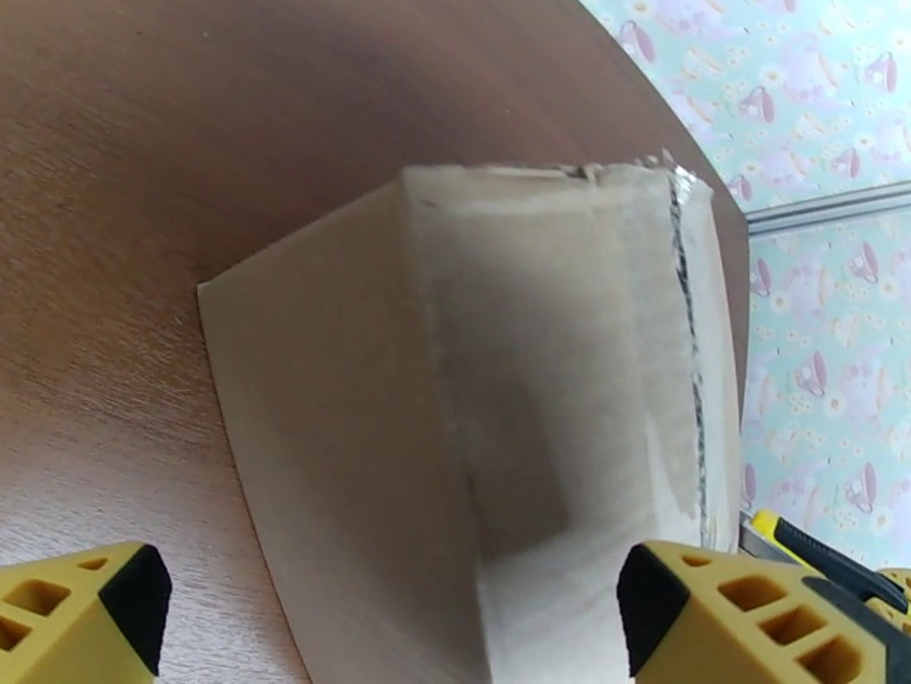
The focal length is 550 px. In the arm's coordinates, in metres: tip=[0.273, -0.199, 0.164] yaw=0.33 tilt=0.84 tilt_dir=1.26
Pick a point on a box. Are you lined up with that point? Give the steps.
Box: at (474, 374)
Spot straight below the gripper: (202, 466)
Gap right in the picture: about 0.011 m
Gap up in the picture: about 0.036 m
Picture right, in the arm's axes = (cos(yaw), sin(yaw)) = (cos(0.33), sin(0.33)) = (0.946, 0.324)
Picture up, in the arm's axes = (-sin(yaw), cos(yaw)) = (-0.324, 0.946)
Move = gap right * picture right + gap up * picture up = 0.011 * (0.946, 0.324) + 0.036 * (-0.324, 0.946) = (-0.001, 0.038) m
Target = tip + move = (0.273, -0.199) + (-0.001, 0.038) = (0.272, -0.161) m
Distance to move = sqrt((-0.001)^2 + 0.038^2) = 0.038 m
Lined up (within 0.02 m)? 0.038 >= 0.02, so no
